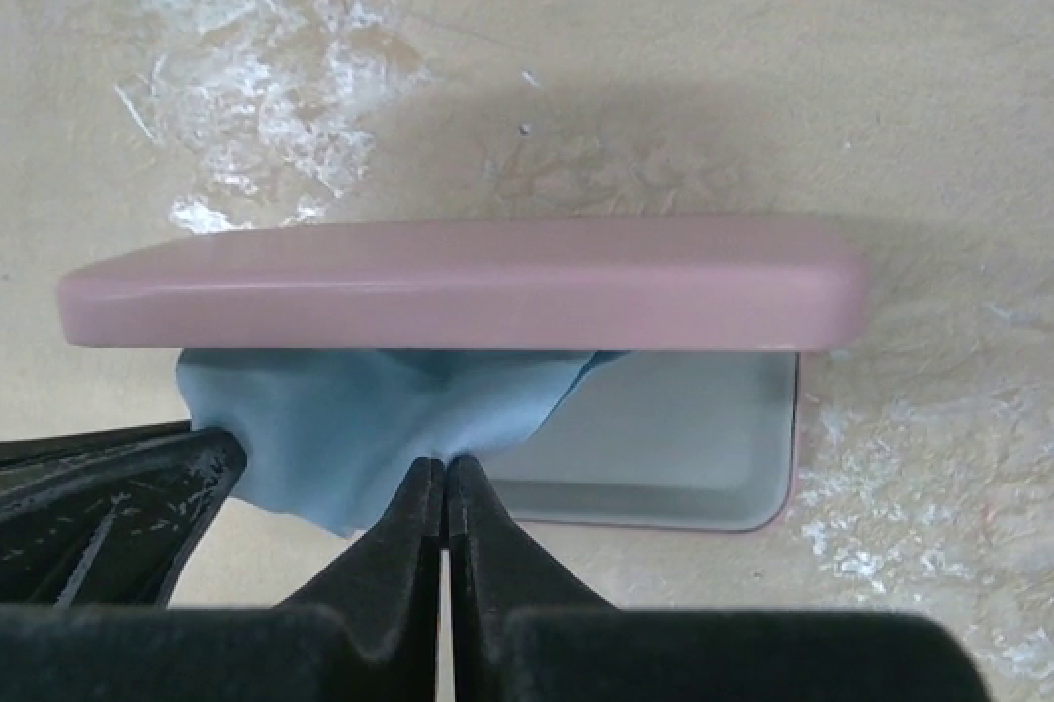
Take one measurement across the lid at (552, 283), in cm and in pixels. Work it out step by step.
Actual size ≈ 15.2 cm
Edge pixels: (62, 283), (867, 283)
Size in pixels = 867 − 62 = 805 px
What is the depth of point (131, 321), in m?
0.156
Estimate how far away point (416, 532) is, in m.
0.103
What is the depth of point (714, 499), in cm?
21.4
